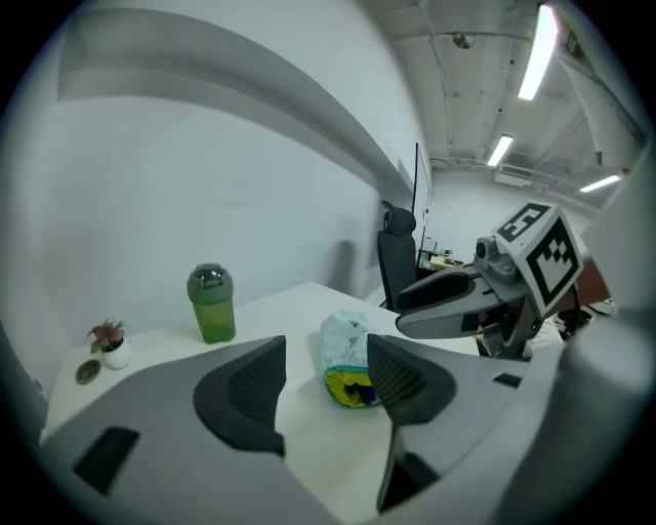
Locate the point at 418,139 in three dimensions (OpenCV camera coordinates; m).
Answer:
(1.322, -1.724, 1.697)

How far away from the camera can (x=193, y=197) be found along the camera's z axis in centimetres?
32.2

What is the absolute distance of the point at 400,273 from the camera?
2.427 feet

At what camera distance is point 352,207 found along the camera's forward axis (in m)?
0.936

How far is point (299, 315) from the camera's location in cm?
40.3

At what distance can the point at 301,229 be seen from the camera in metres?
0.657

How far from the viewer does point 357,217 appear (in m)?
1.006

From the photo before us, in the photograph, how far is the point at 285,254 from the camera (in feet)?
2.027

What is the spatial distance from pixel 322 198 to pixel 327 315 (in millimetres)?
542

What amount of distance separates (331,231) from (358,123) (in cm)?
54.2

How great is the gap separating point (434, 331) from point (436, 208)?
4675 millimetres

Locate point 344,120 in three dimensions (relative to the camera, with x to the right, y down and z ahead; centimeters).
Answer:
(8.1, -61.5, 54.3)

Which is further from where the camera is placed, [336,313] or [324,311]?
[324,311]

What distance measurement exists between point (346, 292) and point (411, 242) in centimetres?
56.3

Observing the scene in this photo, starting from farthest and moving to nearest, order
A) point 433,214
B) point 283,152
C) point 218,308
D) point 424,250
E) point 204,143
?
1. point 433,214
2. point 424,250
3. point 283,152
4. point 204,143
5. point 218,308

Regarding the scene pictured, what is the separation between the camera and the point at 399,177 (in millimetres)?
1187

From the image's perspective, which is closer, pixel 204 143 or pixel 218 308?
pixel 218 308
